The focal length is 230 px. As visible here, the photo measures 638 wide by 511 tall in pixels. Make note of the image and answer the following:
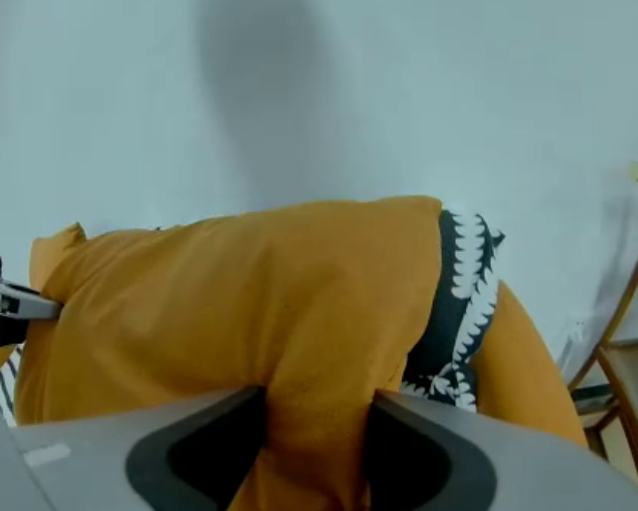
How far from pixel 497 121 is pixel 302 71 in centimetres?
29.0

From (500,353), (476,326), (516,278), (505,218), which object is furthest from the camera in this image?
(516,278)

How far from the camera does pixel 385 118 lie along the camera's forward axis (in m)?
0.31

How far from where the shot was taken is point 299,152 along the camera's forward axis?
36.1cm

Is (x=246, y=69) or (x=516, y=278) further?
(x=516, y=278)

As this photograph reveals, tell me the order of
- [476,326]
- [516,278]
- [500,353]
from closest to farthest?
[500,353]
[476,326]
[516,278]

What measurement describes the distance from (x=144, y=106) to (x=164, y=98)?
0.204 ft

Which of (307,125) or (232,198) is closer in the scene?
(307,125)

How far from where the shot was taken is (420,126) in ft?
0.99

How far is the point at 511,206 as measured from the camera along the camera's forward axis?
0.31 m

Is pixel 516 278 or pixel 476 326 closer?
pixel 476 326

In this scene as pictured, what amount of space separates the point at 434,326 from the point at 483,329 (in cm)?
7.2

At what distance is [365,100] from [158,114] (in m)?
0.39

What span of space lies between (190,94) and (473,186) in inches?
19.62

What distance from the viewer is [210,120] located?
36.2 cm

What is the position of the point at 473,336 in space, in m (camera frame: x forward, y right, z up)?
(0.290, 0.226, -0.115)

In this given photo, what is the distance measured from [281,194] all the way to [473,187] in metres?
0.31

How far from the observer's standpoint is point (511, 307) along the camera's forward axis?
29.0 centimetres

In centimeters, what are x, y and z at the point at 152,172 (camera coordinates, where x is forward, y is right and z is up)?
(43.8, -36.6, 19.0)

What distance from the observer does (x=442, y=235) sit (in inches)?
12.42

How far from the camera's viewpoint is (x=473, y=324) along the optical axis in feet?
0.96

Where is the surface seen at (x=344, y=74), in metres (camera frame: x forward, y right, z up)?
(0.290, 0.037, 0.260)

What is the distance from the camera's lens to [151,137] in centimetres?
39.9
